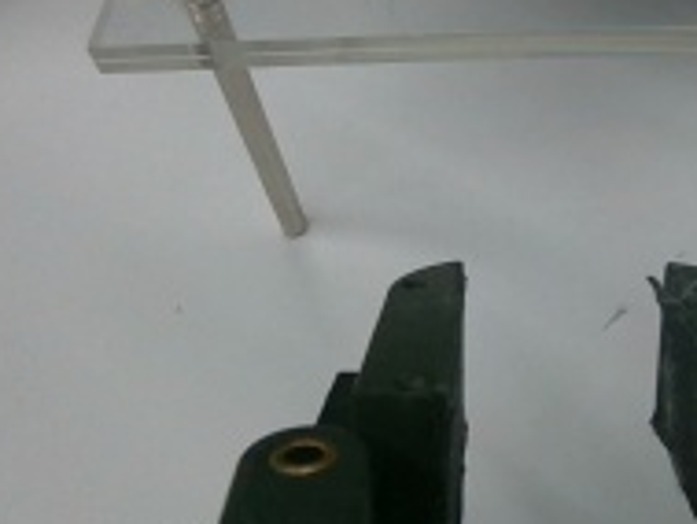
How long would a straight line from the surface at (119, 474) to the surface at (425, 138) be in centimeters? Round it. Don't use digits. ten centimetres
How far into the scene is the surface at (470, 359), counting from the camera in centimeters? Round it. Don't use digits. sixteen centimetres
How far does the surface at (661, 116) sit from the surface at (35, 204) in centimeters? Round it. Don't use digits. sixteen centimetres
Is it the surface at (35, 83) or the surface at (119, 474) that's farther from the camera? the surface at (35, 83)
